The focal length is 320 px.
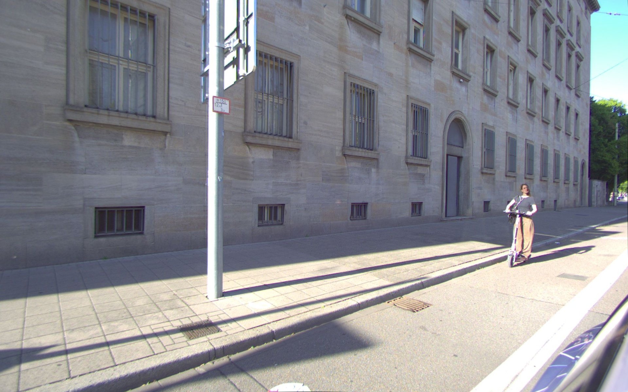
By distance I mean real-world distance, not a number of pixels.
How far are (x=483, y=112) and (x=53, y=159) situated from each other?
17.2 metres

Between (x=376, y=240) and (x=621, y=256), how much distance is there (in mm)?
5669

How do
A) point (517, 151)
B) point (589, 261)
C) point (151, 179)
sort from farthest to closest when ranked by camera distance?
1. point (517, 151)
2. point (589, 261)
3. point (151, 179)

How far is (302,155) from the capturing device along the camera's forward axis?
346 inches

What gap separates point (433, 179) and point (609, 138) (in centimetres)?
4111

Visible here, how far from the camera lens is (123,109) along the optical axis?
6.07m

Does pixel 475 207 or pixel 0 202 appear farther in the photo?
pixel 475 207

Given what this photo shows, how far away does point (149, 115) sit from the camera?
250 inches

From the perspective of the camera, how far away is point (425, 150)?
508 inches

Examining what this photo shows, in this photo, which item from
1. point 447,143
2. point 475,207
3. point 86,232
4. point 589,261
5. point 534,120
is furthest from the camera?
point 534,120

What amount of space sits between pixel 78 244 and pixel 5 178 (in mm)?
1408

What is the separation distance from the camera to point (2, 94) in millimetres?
4968

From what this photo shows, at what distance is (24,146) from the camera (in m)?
5.14

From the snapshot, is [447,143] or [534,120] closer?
[447,143]

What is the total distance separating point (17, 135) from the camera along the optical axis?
16.6 ft

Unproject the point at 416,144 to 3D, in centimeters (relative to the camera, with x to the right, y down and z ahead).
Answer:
(429, -185, 1300)

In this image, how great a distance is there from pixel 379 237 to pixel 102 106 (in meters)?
7.05

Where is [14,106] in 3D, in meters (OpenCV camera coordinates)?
(-4.60, -1.28, 5.05)

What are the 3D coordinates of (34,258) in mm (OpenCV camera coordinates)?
(-4408, 1020, 5206)

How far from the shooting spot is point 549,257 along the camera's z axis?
7749 mm

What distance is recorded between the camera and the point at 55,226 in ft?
17.7

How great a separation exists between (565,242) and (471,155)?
621 cm

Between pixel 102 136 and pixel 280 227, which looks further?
pixel 280 227
